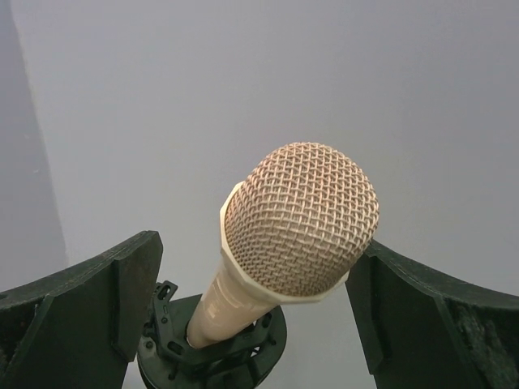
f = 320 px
### Does the microphone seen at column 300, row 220 appear on the left or right relative to the tool tip?
right

### distance from fingertips to the black round-base stand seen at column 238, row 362? A rough figure will do.
roughly 112 millimetres

